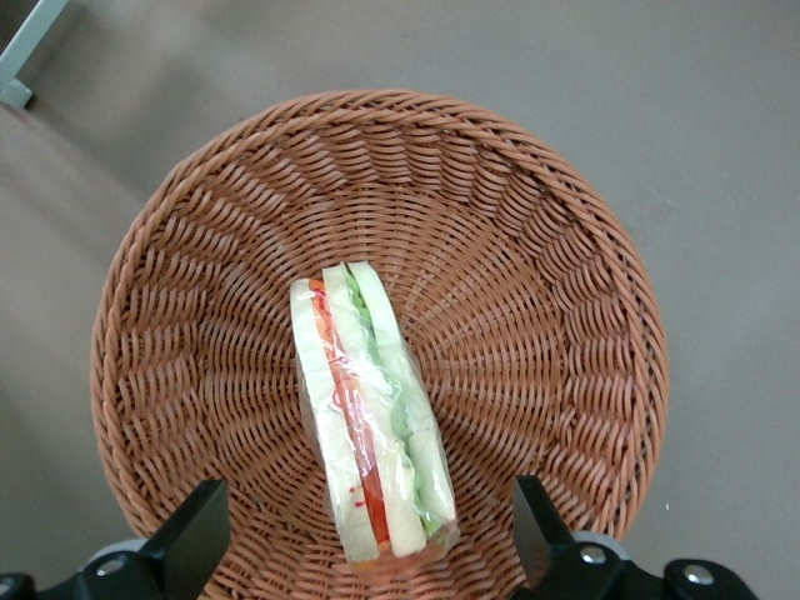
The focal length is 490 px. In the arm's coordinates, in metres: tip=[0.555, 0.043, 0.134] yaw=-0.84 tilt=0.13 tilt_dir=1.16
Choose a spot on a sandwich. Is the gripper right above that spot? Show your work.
Sandwich: at (369, 418)
Where the gripper would land: (377, 432)
Error right in the picture ≈ -0.004 m
Error up in the picture ≈ 0.004 m
Picture right, in the arm's axes = (cos(yaw), sin(yaw)) = (cos(-0.84), sin(-0.84)) = (0.667, -0.745)
Picture up, in the arm's axes = (-sin(yaw), cos(yaw)) = (0.745, 0.667)
Move = error right · picture right + error up · picture up = -0.004 · (0.667, -0.745) + 0.004 · (0.745, 0.667) = (0.000, 0.006) m
New position = tip + move = (0.555, 0.043) + (0.000, 0.006) = (0.555, 0.049) m
Distance to move = √(0.000² + 0.006²) = 0.006 m
Lined up (within 0.02 m)? 0.006 < 0.02, so yes
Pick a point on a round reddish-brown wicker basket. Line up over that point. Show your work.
Round reddish-brown wicker basket: at (536, 288)
Where the gripper would land: (377, 432)
Error right in the picture ≈ 0.084 m
Error up in the picture ≈ 0.056 m
Picture right, in the arm's axes = (cos(yaw), sin(yaw)) = (cos(-0.84), sin(-0.84)) = (0.667, -0.745)
Picture up, in the arm's axes = (-sin(yaw), cos(yaw)) = (0.745, 0.667)
Move = error right · picture right + error up · picture up = 0.084 · (0.667, -0.745) + 0.056 · (0.745, 0.667) = (0.098, -0.025) m
New position = tip + move = (0.555, 0.043) + (0.098, -0.025) = (0.653, 0.018) m
Distance to move = √(0.098² + (-0.025)²) = 0.101 m
Already lined up (within 0.02 m)? 0.101 ≥ 0.02, so no
